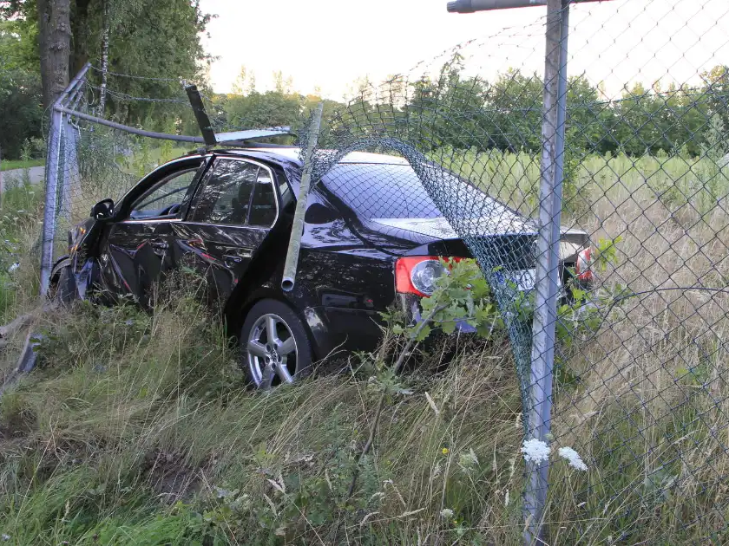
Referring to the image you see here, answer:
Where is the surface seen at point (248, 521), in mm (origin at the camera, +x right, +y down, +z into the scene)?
(-418, 903, 2575)

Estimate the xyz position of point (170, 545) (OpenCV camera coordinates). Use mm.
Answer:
(-712, 1007, 2636)

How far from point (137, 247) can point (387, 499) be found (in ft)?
10.6

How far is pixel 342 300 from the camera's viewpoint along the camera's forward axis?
11.5ft

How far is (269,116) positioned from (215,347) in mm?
6008

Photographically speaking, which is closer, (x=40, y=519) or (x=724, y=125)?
(x=724, y=125)

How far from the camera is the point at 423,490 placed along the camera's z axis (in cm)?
255

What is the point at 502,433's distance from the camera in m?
2.87

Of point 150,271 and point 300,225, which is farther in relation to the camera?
point 150,271

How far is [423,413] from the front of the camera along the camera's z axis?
9.83ft

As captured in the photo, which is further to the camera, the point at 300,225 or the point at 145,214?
the point at 145,214

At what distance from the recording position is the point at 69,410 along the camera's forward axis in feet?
12.2

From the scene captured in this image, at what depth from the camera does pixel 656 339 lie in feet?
11.7

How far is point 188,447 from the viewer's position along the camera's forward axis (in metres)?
3.35

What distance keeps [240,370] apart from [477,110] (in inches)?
85.5

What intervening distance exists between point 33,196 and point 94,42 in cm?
1101

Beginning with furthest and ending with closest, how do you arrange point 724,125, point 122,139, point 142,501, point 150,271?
point 122,139 → point 150,271 → point 142,501 → point 724,125

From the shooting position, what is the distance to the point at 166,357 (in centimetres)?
408

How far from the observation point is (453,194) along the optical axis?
3.09 metres

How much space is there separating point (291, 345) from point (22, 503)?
4.67 feet

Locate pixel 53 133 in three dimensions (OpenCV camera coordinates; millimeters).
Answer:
(-2885, -1297, 6730)

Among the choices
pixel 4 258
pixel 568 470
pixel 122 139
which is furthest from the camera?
pixel 122 139

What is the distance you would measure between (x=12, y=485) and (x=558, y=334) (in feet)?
7.90
